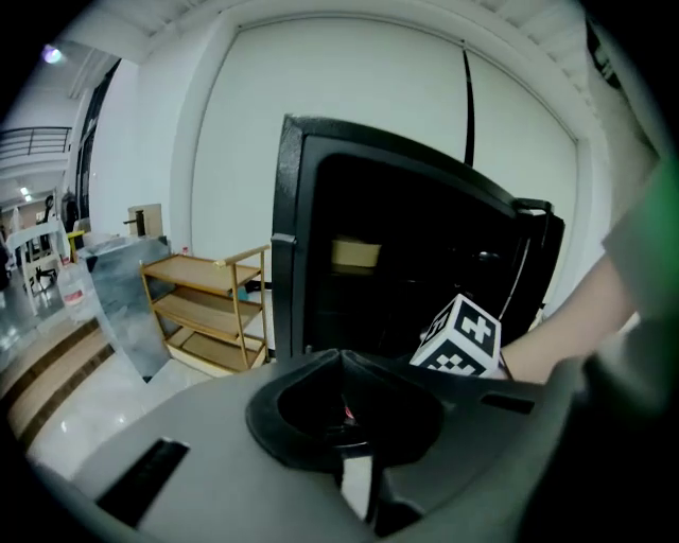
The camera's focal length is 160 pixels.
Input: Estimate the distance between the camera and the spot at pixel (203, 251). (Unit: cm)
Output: Around 94.0 cm.
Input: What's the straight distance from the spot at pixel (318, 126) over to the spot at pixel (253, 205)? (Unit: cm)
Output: Around 94.5 cm.
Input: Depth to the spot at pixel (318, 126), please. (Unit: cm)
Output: Around 11.0 cm.
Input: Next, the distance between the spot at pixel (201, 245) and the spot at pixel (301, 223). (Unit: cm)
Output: Around 123.9 cm.
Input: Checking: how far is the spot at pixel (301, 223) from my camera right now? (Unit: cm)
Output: Around 13.6 cm.
